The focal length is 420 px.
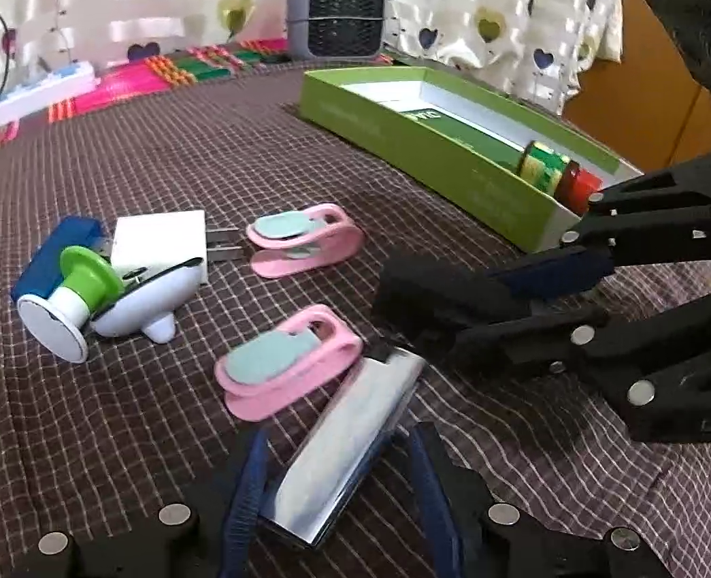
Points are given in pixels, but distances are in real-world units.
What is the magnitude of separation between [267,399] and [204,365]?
30mm

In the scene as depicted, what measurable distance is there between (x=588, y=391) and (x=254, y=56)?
0.508m

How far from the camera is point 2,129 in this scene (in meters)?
0.292

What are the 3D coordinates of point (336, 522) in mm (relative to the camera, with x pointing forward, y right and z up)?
(104, -5, -65)

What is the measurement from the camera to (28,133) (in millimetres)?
275

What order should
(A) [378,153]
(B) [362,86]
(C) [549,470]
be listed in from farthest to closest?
(B) [362,86] > (A) [378,153] > (C) [549,470]

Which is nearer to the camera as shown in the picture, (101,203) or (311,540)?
(311,540)

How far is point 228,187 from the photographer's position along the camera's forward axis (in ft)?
0.714

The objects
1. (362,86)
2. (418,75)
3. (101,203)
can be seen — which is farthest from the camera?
(418,75)

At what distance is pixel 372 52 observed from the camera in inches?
17.44

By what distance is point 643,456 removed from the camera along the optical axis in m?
0.132

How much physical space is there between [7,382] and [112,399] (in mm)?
50

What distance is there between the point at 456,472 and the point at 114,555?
0.076 m

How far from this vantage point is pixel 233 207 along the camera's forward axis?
0.206 meters

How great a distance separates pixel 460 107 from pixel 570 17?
2.232ft

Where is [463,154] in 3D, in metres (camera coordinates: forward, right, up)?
(0.214, 0.058, 0.073)

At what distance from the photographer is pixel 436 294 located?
0.136 meters

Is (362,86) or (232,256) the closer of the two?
(232,256)

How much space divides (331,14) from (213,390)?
423mm

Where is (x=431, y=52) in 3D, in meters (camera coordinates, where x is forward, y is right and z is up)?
(0.716, 0.150, 0.463)

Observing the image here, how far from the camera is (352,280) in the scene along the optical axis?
0.592 ft

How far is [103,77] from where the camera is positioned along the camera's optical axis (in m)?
0.395

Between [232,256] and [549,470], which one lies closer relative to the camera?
[549,470]
